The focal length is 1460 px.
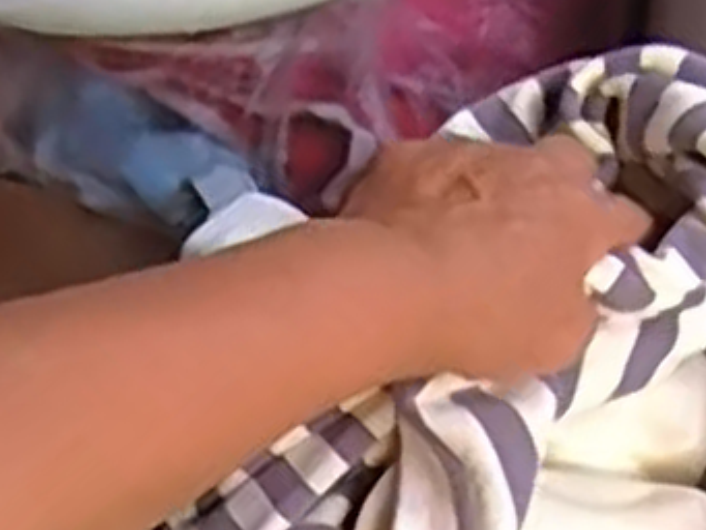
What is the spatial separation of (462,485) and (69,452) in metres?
0.183

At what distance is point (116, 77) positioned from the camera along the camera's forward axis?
921 millimetres

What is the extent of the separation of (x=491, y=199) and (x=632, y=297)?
6.0cm

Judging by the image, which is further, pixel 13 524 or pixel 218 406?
pixel 218 406

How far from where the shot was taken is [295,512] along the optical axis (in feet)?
1.649

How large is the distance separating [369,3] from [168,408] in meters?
0.586

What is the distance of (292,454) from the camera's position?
513 mm

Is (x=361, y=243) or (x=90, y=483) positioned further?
(x=361, y=243)

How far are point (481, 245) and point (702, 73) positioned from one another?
0.138 meters

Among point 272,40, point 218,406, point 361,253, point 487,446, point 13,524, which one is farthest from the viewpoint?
point 272,40

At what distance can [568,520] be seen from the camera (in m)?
0.484

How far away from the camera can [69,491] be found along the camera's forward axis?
311 mm

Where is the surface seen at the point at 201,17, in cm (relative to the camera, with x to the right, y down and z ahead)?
(-6.6, -10.8, 64.1)

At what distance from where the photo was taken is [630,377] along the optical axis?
0.500m

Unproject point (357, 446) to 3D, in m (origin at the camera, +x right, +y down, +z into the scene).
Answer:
(0.001, 0.063, 0.506)

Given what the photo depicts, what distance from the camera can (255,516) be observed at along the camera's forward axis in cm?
50.6

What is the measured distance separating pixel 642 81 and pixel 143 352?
24.2 cm

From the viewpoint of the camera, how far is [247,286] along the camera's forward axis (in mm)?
362

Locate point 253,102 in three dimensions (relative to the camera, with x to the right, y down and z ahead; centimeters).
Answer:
(-6.0, -9.9, 88.9)

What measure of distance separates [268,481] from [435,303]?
143 mm

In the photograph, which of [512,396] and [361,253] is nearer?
[361,253]

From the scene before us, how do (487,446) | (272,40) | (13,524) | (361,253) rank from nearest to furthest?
(13,524) < (361,253) < (487,446) < (272,40)

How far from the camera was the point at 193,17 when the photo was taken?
25.27 inches
